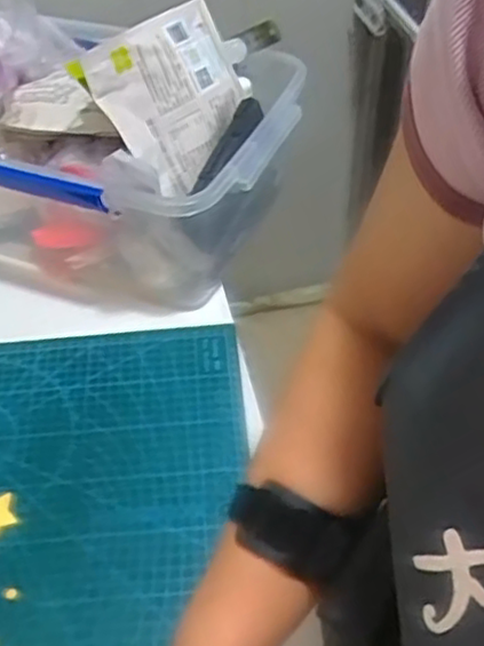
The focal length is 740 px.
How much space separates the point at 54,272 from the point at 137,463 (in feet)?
0.854

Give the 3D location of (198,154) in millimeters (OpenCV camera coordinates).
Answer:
(-43, -165, 725)

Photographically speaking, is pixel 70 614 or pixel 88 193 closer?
pixel 70 614

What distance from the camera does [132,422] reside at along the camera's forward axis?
657 mm

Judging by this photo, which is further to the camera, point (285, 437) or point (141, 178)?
point (141, 178)

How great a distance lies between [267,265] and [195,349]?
1.125m

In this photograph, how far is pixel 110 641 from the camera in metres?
0.526

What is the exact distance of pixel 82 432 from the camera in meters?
0.652

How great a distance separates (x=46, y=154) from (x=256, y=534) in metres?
0.530

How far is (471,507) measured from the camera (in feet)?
0.827

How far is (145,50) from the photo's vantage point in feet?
2.219

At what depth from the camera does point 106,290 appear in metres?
0.751

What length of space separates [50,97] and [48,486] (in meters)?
0.407

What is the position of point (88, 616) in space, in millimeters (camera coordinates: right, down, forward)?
(-111, 212, 539)

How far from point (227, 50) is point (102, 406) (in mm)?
396

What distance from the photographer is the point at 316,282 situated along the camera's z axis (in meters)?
1.909

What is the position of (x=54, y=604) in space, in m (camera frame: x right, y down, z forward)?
(-0.138, 0.206, 0.544)

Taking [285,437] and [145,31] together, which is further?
[145,31]

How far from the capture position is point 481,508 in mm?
250

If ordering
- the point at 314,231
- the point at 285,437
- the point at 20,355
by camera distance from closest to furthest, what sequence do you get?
the point at 285,437, the point at 20,355, the point at 314,231

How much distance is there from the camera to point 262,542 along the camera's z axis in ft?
1.247

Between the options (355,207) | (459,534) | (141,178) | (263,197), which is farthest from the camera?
(355,207)

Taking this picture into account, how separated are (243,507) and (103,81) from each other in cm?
43.3
